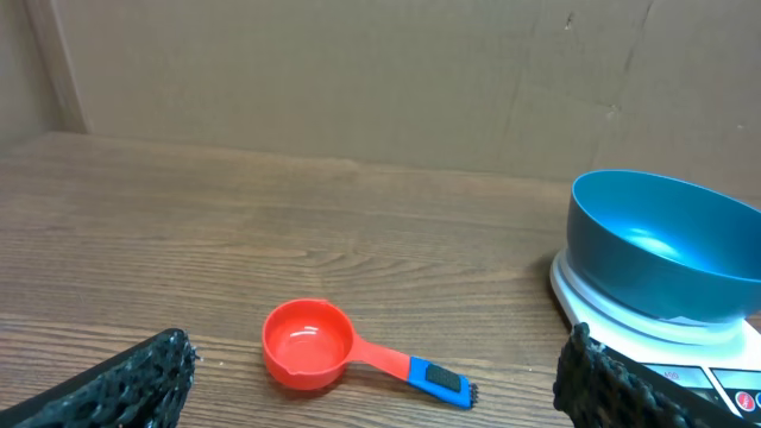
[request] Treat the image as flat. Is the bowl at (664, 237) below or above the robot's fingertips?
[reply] above
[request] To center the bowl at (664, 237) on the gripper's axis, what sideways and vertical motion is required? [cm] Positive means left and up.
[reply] (-28.1, -11.5)
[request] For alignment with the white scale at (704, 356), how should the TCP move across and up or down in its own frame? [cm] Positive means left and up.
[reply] (-24.5, -15.2)
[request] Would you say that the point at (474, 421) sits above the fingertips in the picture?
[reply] no
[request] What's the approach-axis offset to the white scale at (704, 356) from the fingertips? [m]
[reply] 0.143
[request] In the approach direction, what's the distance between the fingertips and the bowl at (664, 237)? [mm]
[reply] 262
